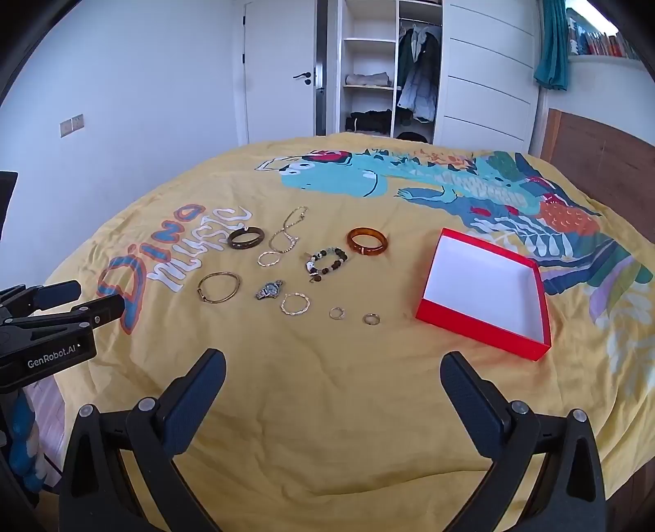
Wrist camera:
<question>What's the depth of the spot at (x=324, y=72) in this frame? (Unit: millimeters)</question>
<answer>1585 mm.</answer>
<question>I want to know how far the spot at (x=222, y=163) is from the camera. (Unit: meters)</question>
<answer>0.945 m.</answer>
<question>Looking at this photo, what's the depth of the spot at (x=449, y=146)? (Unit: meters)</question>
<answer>1.418 m.</answer>
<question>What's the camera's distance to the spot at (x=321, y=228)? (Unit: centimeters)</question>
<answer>49.7 cm.</answer>
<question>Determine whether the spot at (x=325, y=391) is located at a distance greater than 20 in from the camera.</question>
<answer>No.</answer>
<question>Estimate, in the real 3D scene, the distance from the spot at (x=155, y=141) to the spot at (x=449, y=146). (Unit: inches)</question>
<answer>82.5 in.</answer>
